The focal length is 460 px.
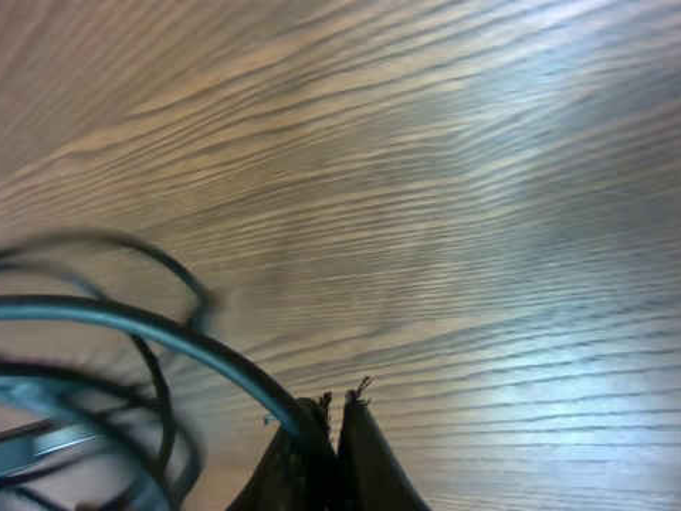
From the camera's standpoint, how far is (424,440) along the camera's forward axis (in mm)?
277

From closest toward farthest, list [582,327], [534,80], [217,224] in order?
[534,80] < [582,327] < [217,224]

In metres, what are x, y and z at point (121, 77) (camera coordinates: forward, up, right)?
(0.285, 0.111, -0.137)

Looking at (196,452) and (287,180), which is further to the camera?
(196,452)

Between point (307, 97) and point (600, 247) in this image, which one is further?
point (307, 97)

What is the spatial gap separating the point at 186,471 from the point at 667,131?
434 millimetres

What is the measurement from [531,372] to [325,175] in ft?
0.477

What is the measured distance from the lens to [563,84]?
0.180 m

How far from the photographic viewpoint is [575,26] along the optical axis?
172mm

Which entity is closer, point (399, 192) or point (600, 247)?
point (600, 247)

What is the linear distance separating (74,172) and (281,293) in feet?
0.616

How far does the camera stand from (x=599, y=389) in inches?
8.56

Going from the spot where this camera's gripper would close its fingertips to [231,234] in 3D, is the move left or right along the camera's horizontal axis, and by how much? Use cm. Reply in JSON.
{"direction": "left", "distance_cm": 6.8}

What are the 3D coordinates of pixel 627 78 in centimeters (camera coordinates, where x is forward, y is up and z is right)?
(17.0, 6.6, 10.8)

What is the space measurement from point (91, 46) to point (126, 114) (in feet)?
0.151

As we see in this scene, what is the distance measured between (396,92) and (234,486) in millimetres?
344

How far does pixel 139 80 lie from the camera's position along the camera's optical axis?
0.913ft

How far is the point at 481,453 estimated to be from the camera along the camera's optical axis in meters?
0.262

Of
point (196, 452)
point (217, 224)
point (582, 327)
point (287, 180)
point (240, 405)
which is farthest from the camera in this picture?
point (196, 452)

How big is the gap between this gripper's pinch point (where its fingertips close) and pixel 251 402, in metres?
0.264

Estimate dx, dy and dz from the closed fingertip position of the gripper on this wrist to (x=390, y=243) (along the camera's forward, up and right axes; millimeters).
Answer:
(145, 41, 26)

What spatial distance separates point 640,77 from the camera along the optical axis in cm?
16.9

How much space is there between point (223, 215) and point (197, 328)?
0.098 metres

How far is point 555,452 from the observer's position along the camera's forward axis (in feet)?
0.787

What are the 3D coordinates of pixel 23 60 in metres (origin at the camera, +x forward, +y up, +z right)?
(0.320, 0.137, -0.223)

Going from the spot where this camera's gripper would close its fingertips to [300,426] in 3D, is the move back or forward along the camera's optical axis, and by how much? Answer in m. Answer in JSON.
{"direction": "back", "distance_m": 0.021}

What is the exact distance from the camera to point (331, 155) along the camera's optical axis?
238 millimetres
